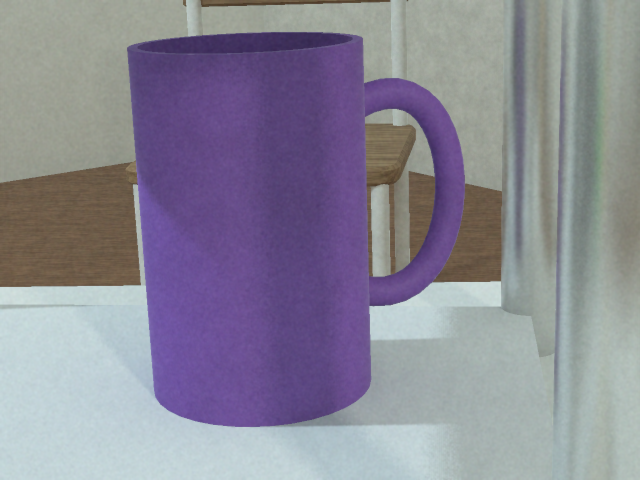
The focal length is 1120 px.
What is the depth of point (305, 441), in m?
0.33
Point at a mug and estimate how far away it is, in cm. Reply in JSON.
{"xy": [270, 220], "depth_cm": 32.0}
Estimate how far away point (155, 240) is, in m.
0.34
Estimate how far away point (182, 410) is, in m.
0.34
